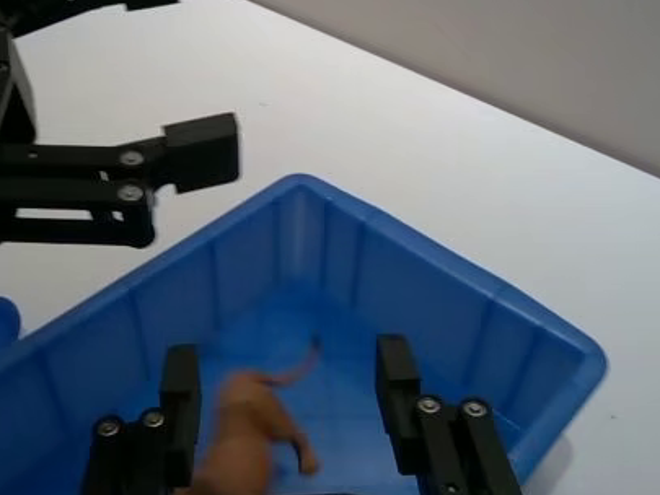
**Question:** please estimate depth for pixel [473, 490]
(in mm)
**Answer:** 139 mm

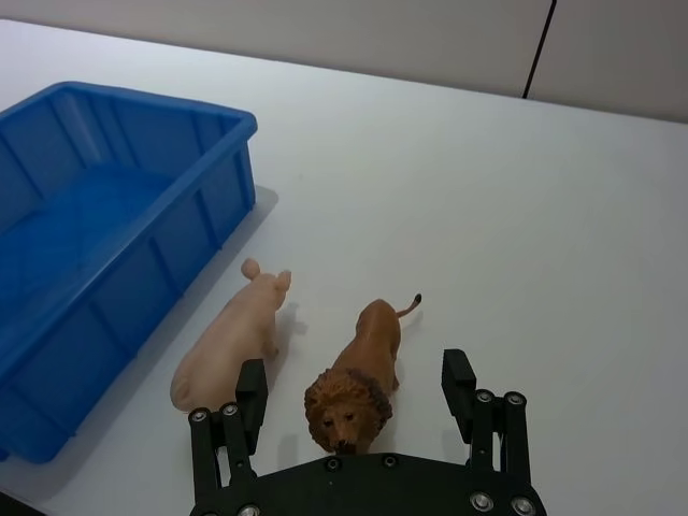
**Question:** please estimate depth for pixel [595, 418]
(in mm)
**Answer:** 220 mm

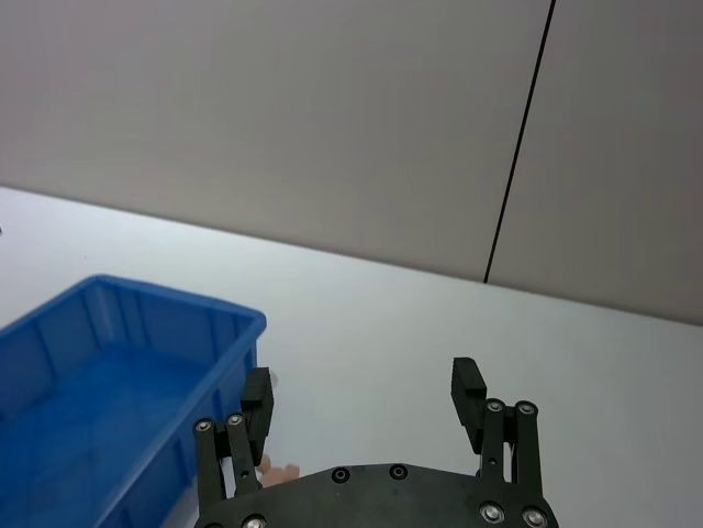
**Question:** please estimate depth for pixel [245, 366]
(in mm)
**Answer:** 350 mm

